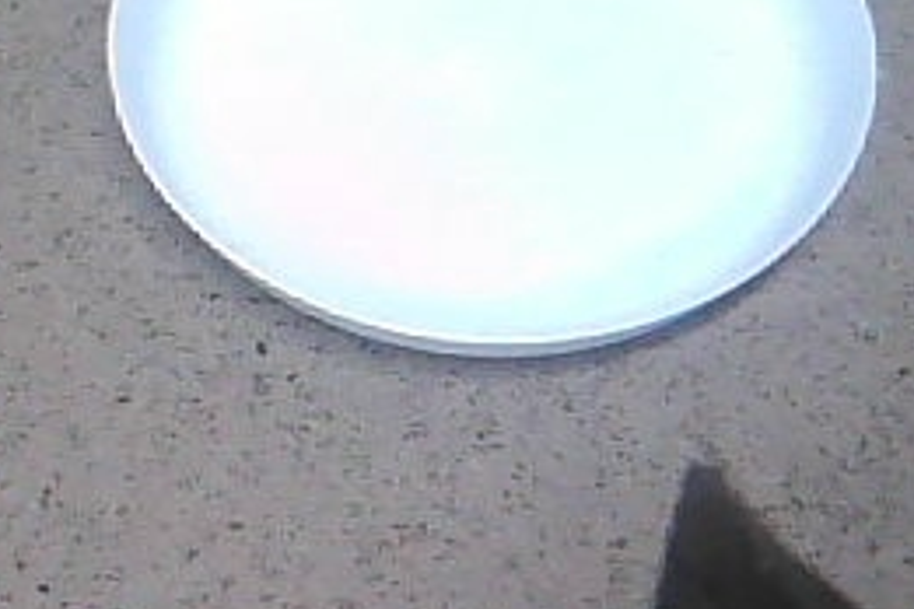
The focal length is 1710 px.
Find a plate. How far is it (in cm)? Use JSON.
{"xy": [492, 61], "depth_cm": 42.7}
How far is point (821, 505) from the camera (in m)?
0.358
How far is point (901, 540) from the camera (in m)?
0.353
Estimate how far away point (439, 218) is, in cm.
39.8
